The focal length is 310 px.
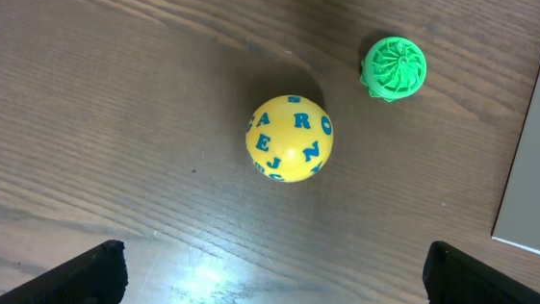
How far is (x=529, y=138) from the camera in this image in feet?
0.895

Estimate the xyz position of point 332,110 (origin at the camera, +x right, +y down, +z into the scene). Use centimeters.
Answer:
(5.6, -3.7, 27.9)

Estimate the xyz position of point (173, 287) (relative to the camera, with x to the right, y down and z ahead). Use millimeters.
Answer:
(-82, 115, 267)

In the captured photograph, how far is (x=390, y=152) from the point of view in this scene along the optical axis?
0.279 metres

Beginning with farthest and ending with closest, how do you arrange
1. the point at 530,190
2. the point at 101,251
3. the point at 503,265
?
the point at 503,265 → the point at 530,190 → the point at 101,251

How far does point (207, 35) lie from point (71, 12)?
123 mm

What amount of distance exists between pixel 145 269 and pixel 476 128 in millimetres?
320

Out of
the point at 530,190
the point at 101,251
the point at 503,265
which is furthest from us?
the point at 503,265

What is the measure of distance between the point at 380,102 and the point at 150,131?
0.206m

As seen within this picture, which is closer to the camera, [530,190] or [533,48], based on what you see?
[530,190]

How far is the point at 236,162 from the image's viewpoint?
0.898 feet

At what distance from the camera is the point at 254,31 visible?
0.280 m

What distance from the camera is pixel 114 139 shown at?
0.889 ft

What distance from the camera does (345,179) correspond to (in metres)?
0.276

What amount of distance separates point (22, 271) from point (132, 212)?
0.103 m

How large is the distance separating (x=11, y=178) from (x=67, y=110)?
0.075m

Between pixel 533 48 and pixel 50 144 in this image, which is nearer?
pixel 50 144

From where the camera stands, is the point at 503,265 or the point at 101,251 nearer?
the point at 101,251

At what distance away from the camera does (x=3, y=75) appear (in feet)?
0.886

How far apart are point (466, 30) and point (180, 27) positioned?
0.866 ft

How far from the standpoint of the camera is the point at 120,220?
26.8 centimetres

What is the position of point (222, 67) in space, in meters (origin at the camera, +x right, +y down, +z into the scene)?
(-0.042, -0.075, 0.277)

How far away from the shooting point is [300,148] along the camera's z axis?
8.38 inches
